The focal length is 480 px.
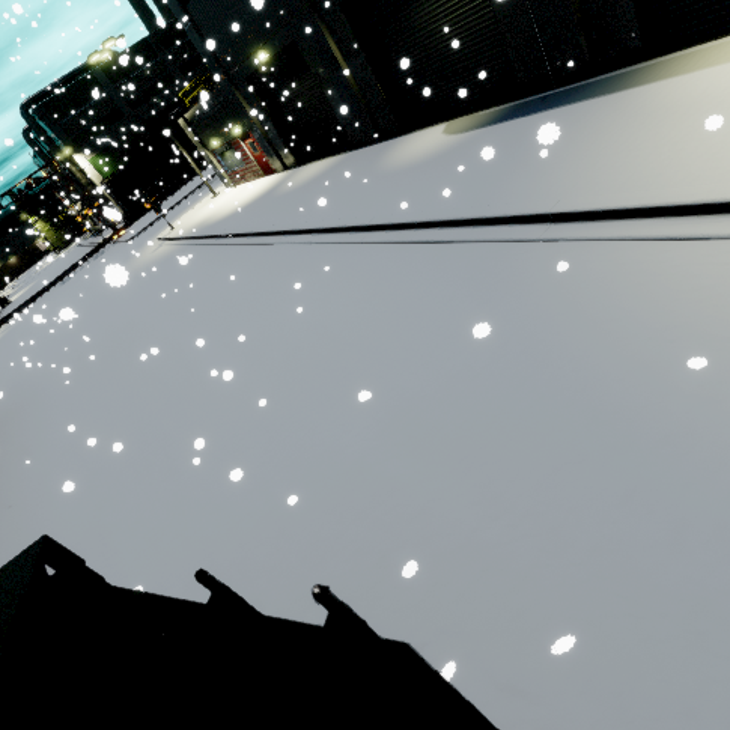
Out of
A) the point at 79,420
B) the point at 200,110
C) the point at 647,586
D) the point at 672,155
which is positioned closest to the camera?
the point at 647,586

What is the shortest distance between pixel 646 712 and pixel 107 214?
7.88 metres

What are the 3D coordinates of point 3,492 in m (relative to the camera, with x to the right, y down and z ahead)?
(-9.45, 3.34, 12.09)

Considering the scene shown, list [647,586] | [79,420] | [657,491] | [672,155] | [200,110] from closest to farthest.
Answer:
[647,586]
[657,491]
[672,155]
[79,420]
[200,110]

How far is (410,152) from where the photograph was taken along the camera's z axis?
47.4ft

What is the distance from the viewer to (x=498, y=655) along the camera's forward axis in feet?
12.9

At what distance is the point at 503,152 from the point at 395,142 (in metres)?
6.77

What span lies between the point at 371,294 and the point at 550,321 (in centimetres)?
400

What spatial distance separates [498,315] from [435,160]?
7363 mm

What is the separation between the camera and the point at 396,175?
1350cm

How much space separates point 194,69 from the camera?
58.2 m

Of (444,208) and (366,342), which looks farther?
(444,208)

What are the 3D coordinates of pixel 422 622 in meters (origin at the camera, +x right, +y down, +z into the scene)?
(0.49, 2.26, 4.40)

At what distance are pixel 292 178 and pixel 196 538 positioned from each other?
59.8 feet

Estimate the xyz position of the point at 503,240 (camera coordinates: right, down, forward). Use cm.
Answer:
(235, -216, 836)

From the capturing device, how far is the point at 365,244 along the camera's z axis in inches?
459

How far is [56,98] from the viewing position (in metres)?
50.6

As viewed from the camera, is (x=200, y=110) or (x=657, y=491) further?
(x=200, y=110)

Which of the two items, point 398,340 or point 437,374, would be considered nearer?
point 437,374

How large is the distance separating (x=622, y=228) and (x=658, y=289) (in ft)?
4.81

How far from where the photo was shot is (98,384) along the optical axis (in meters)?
14.7

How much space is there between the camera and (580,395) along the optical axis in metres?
5.31

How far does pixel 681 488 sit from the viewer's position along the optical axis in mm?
4171
